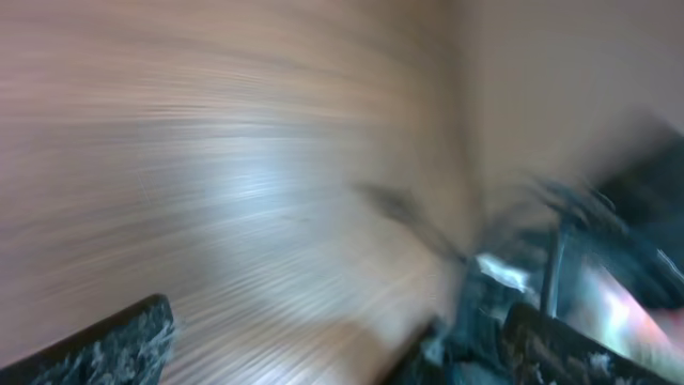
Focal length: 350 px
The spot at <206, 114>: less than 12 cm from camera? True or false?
false
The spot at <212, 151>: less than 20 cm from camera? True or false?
false
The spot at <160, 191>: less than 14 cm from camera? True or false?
false
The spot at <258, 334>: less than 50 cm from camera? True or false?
true
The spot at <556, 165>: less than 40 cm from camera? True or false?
false
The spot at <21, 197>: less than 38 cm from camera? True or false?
true
